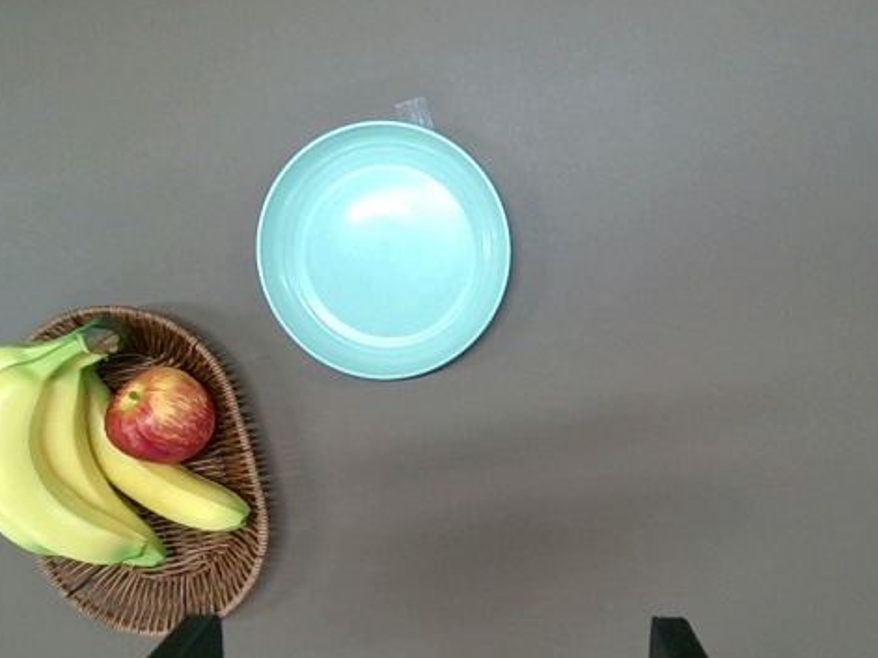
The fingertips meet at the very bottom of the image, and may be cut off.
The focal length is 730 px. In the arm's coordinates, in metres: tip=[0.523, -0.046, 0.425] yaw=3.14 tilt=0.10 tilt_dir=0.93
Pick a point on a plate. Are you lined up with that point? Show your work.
Plate: at (381, 239)
Going straight down, the gripper lands at: (502, 348)
Offset right in the picture ≈ -0.094 m
Offset up in the picture ≈ 0.089 m
Picture right, in the arm's axes = (cos(yaw), sin(yaw)) = (cos(3.14), sin(3.14)) = (-1.000, 0.002)
Picture up, in the arm's axes = (-sin(yaw), cos(yaw)) = (-0.002, -1.000)
Move = offset right × picture right + offset up × picture up = -0.094 × (-1.000, 0.002) + 0.089 × (-0.002, -1.000) = (0.094, -0.089) m
Target = tip + move = (0.523, -0.046) + (0.094, -0.089) = (0.617, -0.135) m
Distance to move = √(0.094² + (-0.089)²) = 0.129 m
Lined up (within 0.02 m)? 0.129 ≥ 0.02, so no
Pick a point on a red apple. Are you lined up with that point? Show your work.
Red apple: at (163, 414)
Going straight down, the gripper lands at: (502, 348)
Offset right in the picture ≈ -0.250 m
Offset up in the picture ≈ -0.035 m
Picture right, in the arm's axes = (cos(yaw), sin(yaw)) = (cos(3.14), sin(3.14)) = (-1.000, 0.002)
Picture up, in the arm's axes = (-sin(yaw), cos(yaw)) = (-0.002, -1.000)
Move = offset right × picture right + offset up × picture up = -0.250 × (-1.000, 0.002) + (-0.035) × (-0.002, -1.000) = (0.250, 0.035) m
Target = tip + move = (0.523, -0.046) + (0.250, 0.035) = (0.773, -0.011) m
Distance to move = √(0.250² + 0.035²) = 0.252 m
Lined up (within 0.02 m)? 0.252 ≥ 0.02, so no
